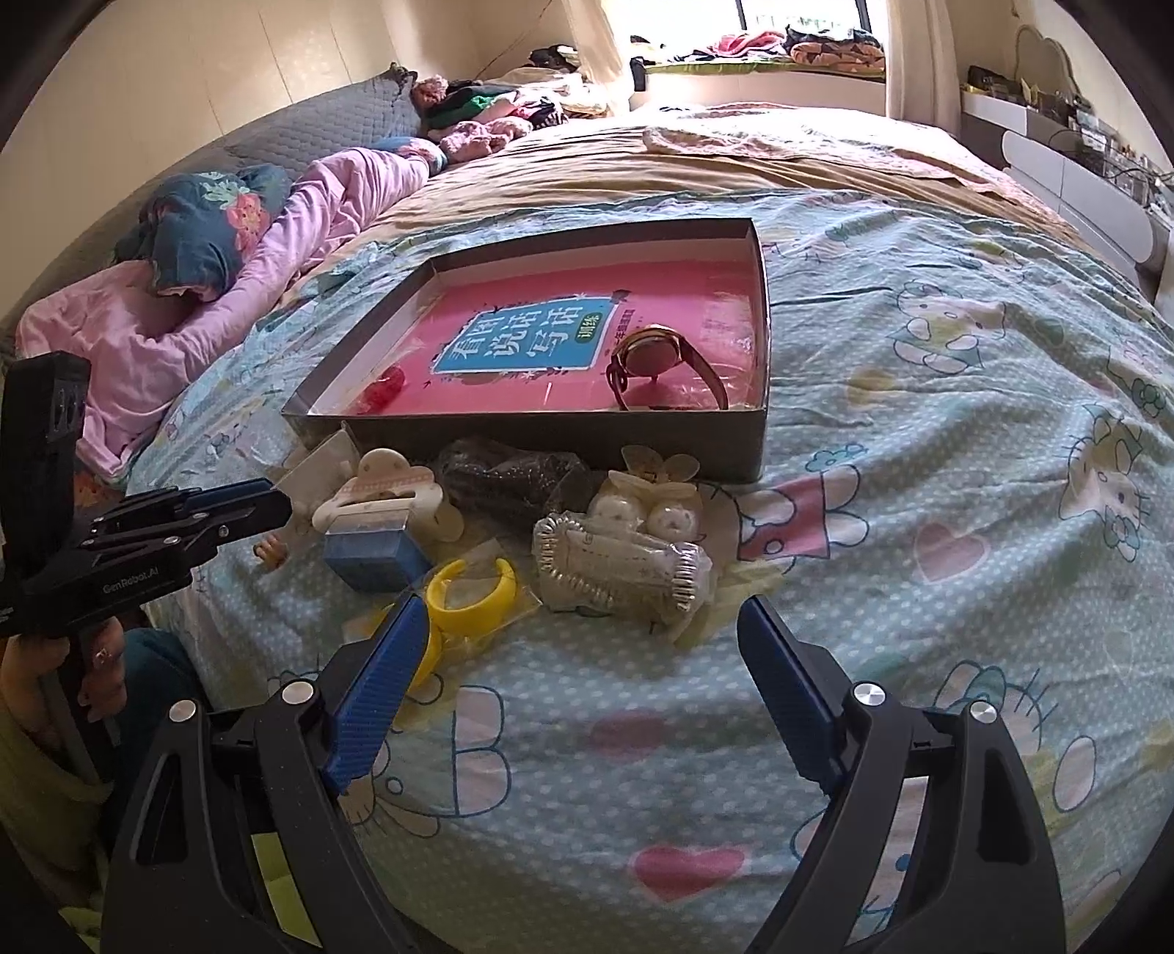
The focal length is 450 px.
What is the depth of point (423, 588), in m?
0.182
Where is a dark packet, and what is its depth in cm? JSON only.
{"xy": [514, 474], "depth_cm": 18.5}
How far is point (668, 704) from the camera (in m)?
0.130
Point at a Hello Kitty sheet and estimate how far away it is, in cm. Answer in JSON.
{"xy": [954, 441], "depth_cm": 16.0}
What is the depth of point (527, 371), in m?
0.275
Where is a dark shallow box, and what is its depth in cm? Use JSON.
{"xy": [514, 434], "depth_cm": 19.7}
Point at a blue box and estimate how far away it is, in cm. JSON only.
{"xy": [371, 555], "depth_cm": 17.1}
